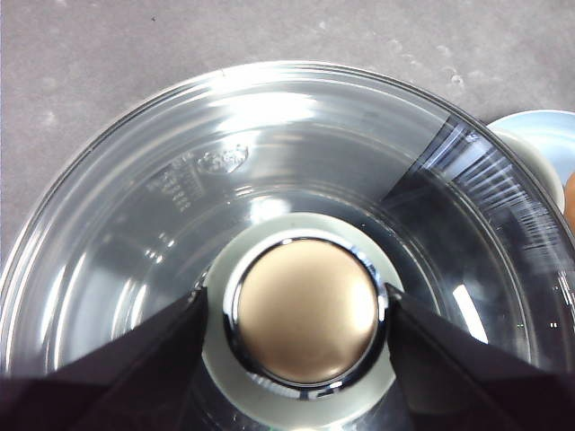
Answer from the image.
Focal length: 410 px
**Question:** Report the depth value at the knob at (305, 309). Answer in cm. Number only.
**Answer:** 11.4

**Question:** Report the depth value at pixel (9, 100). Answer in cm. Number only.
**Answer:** 35.2

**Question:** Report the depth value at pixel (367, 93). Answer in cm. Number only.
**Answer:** 16.9

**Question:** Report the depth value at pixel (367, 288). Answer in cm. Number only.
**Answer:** 11.6

